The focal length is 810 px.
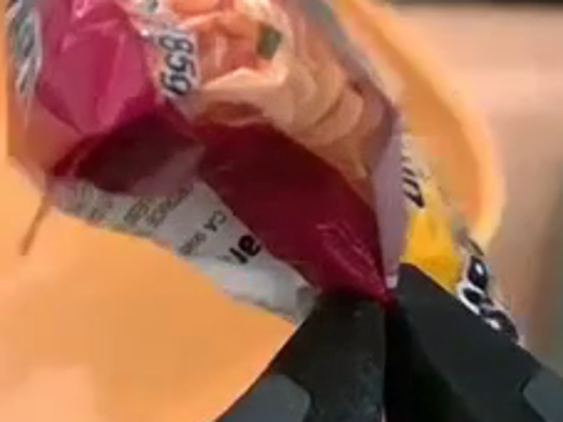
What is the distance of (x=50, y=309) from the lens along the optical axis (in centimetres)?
26.0

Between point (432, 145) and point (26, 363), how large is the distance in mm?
141

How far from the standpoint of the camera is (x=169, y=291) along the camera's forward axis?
26.9 centimetres

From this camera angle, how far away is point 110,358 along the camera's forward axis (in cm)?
25.8

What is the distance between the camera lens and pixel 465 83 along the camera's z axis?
321mm

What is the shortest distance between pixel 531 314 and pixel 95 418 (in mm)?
155

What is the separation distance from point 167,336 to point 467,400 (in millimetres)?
203

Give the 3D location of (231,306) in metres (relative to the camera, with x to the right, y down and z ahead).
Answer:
(-0.016, 0.031, 0.270)

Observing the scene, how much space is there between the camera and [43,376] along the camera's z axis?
25.3cm

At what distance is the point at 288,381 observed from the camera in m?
0.07

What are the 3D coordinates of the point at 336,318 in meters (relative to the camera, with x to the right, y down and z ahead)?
(0.006, 0.011, 0.087)

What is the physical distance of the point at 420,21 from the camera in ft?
1.07

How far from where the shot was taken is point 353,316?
3.48 inches

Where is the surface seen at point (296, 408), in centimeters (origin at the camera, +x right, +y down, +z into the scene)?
(0.1, 1.6, 6.8)

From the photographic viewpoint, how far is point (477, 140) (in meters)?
0.22
